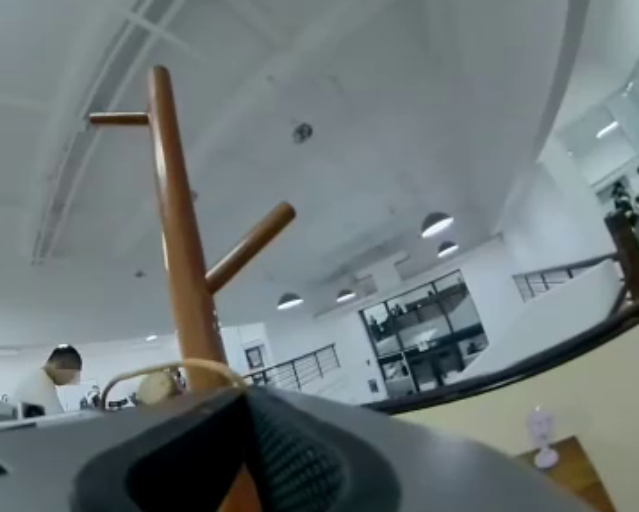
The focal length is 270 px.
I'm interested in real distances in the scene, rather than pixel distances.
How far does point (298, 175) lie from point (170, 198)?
377.1 cm

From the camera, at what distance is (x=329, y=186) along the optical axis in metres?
4.273

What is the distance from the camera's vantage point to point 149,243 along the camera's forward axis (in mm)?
3854

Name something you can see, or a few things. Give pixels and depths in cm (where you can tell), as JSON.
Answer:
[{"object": "pole", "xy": [184, 245], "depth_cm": 19.3}, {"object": "strap", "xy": [195, 364]}]

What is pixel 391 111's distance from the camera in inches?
131.91

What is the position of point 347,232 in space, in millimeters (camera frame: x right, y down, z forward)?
(585, -482, 5748)

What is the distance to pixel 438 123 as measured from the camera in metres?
3.847

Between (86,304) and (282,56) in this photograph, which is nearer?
(282,56)

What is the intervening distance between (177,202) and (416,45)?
347.4 cm

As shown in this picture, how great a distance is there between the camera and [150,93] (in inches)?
9.87

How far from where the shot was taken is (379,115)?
3320 mm

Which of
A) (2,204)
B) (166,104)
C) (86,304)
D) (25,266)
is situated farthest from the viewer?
(86,304)

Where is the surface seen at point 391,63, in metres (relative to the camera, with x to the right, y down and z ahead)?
(0.898, -2.095, 2.667)

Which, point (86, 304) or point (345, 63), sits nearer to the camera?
point (345, 63)

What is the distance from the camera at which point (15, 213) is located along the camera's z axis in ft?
5.923

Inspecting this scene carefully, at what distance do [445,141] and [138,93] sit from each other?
14.491ft

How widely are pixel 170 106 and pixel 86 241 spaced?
14.303 feet

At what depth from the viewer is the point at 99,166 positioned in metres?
2.187
